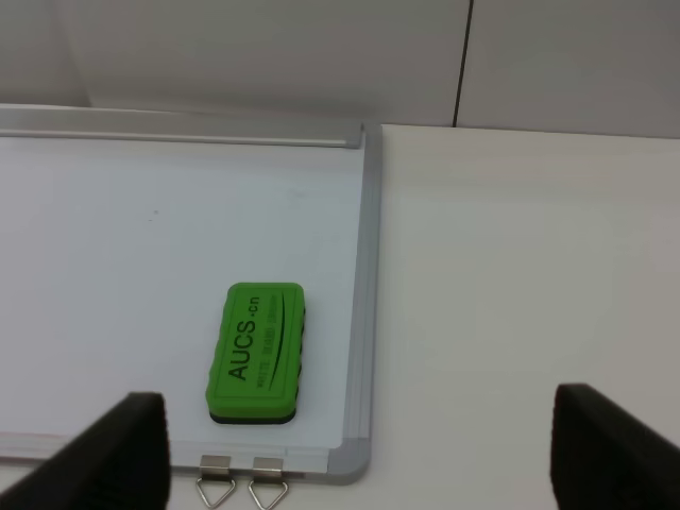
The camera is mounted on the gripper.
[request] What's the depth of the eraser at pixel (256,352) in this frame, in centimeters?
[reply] It's 44.3 cm away.
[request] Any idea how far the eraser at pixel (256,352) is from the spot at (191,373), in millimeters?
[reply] Close to 52 mm.
